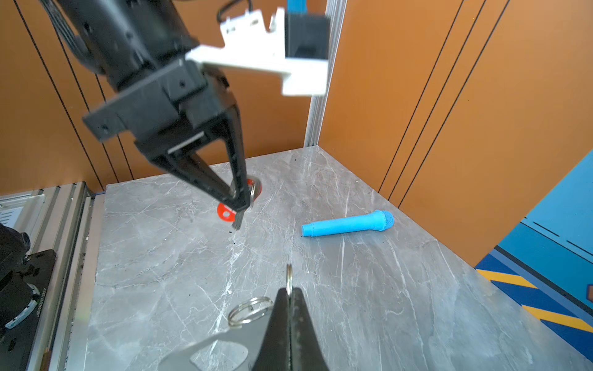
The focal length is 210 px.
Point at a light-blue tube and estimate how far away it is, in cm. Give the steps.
Pixel: (377, 220)
Edges: (302, 227), (394, 219)
Apparent span = sqrt((394 - 302)**2 + (227 - 219)**2) = 92 px
True span ~ 23.2 cm
Distance from the camera = focal length * true span / apparent span = 210 * 23.2 / 92 = 53.0 cm
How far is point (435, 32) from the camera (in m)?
0.452
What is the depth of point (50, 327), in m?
0.310
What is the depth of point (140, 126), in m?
0.109
